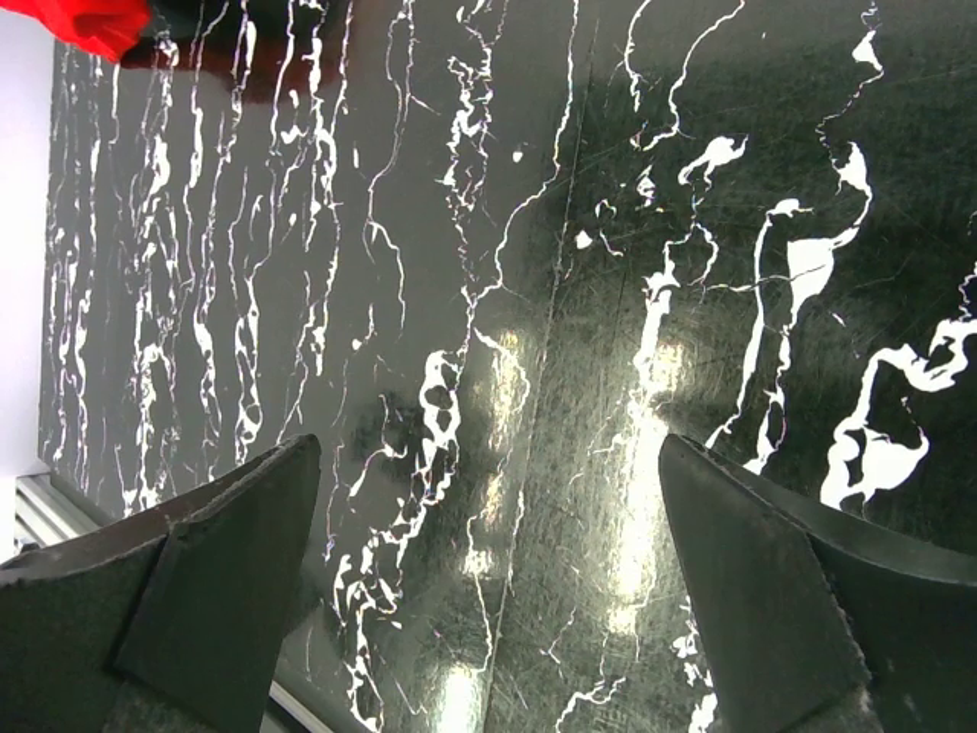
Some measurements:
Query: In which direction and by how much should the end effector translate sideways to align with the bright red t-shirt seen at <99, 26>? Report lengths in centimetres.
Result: left: 24.7 centimetres
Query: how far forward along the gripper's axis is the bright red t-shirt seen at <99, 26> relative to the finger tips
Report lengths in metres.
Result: 0.329 metres
